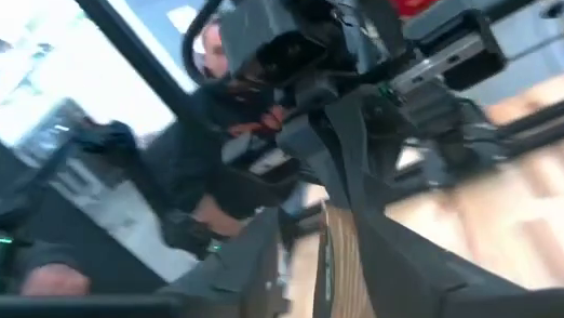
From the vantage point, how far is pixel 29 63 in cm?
332.7

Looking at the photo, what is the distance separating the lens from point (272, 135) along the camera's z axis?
255 mm

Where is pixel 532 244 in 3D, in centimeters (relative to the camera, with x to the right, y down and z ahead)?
(31.4, 10.8, 42.8)

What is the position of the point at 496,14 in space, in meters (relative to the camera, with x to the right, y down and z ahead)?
(0.480, -0.323, 0.771)

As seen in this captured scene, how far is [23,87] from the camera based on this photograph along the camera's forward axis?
3.355 m

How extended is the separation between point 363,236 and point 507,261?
1.433ft

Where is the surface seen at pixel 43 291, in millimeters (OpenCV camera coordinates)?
(-373, 207, 546)

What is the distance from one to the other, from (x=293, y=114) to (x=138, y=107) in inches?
148.53

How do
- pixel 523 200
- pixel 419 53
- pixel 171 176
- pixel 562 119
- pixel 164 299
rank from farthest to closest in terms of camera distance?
1. pixel 171 176
2. pixel 562 119
3. pixel 523 200
4. pixel 419 53
5. pixel 164 299

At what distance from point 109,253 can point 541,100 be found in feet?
7.839

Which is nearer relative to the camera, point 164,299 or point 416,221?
point 164,299

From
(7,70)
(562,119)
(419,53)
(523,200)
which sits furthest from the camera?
(7,70)

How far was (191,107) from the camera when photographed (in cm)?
62.7

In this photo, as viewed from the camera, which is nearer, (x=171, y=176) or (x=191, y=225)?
(x=191, y=225)

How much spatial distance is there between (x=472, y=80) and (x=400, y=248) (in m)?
0.169

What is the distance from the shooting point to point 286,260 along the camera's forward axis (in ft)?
2.335

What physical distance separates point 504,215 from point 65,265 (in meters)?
0.696

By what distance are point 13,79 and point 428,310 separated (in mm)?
4219

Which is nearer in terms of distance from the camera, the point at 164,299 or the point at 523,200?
the point at 164,299

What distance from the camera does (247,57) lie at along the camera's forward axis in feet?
0.622

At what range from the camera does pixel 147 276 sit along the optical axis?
2.407 m

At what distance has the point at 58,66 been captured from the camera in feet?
11.210

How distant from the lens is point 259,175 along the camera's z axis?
278 millimetres
